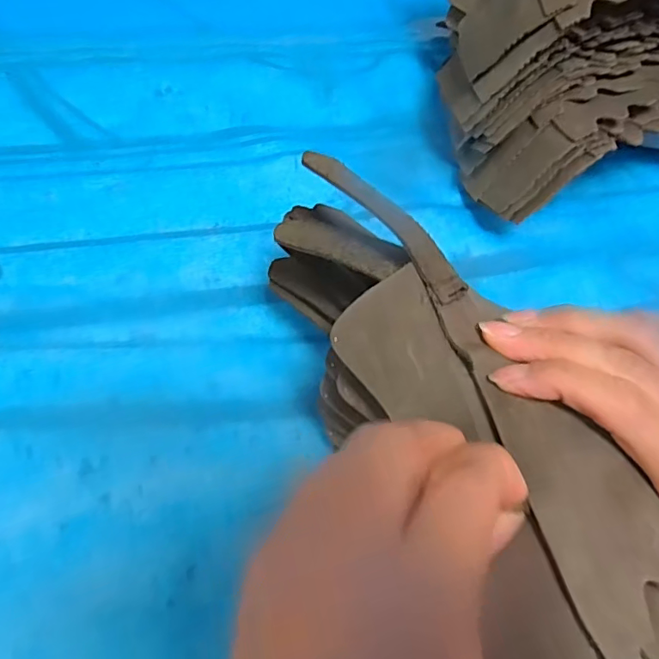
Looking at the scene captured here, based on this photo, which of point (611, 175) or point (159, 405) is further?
point (611, 175)

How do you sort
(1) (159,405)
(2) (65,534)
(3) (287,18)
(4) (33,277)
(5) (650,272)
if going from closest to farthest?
(2) (65,534) < (1) (159,405) < (4) (33,277) < (5) (650,272) < (3) (287,18)

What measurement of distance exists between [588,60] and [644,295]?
0.155 meters

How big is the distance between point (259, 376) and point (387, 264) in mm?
103

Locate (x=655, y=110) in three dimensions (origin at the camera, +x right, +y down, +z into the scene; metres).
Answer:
(0.211, -0.143, 0.320)

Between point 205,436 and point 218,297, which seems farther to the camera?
point 218,297

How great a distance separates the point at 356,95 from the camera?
0.413 metres

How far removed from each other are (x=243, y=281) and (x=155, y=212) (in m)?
0.081

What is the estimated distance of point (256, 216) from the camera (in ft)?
1.120

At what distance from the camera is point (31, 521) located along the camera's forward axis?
240 millimetres

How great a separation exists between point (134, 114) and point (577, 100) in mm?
315

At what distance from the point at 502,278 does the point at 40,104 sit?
0.361m

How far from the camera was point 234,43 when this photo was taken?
0.432 meters

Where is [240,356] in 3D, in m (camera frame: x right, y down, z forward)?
(-0.049, 0.013, 0.288)

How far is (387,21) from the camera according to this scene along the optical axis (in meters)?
0.482

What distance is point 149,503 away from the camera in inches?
9.79

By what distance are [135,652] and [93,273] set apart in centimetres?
18.7

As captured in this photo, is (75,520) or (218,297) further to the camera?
(218,297)

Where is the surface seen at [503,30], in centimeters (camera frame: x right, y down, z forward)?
(11.0, -19.0, 30.5)

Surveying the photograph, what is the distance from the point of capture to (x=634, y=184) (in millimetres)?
378

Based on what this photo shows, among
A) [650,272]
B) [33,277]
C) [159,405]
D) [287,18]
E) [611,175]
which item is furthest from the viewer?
[287,18]

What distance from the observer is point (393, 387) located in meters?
0.205

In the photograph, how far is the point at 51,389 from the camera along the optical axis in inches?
10.60
